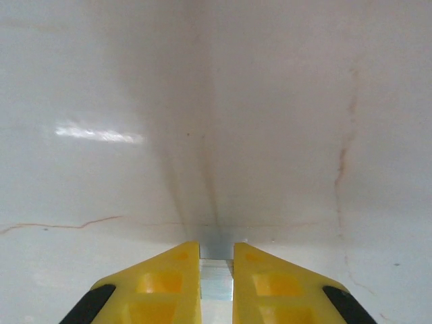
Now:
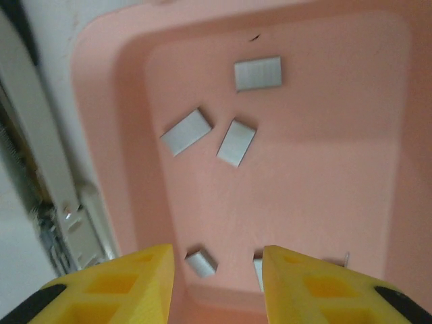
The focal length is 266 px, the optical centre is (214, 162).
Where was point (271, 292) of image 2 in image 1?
on the gripper
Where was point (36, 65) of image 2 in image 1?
out of view
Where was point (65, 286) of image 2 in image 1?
on the gripper
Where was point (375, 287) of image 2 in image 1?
on the gripper
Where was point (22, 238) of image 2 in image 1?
out of view
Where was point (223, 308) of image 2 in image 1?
out of view
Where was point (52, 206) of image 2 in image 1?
out of view
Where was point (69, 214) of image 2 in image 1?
out of view
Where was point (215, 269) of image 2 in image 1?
out of view
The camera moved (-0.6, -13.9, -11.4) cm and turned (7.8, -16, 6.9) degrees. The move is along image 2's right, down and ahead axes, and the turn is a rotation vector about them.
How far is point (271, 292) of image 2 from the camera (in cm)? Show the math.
Match in image 1: it moves with the camera, so can't triangulate
Depth by eye ≈ 8.0 cm
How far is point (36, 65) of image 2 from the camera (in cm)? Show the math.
Match in image 1: out of view, so can't triangulate
Depth by eye ≈ 13.9 cm
